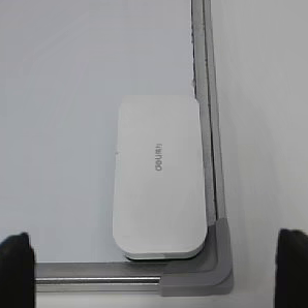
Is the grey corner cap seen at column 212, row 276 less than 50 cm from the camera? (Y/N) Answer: Y
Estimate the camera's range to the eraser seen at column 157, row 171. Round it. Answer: 35 cm
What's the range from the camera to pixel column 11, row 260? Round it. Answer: 10 cm
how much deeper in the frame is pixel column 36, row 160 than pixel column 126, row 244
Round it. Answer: 8 cm
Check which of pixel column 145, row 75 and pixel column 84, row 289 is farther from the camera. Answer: Pixel column 145, row 75
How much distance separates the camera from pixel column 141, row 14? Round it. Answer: 48 cm
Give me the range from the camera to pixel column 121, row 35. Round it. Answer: 47 cm
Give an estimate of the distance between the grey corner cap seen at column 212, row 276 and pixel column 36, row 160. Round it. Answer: 16 cm
